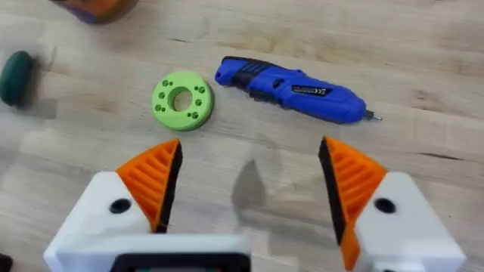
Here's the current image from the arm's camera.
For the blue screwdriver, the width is 5 cm.
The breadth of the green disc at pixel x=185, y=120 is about 9 cm.
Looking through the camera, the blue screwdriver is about 37 cm away.
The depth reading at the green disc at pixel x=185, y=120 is 39 cm.
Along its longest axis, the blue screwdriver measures 22 cm.
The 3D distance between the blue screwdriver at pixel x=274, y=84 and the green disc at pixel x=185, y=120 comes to 14 cm.
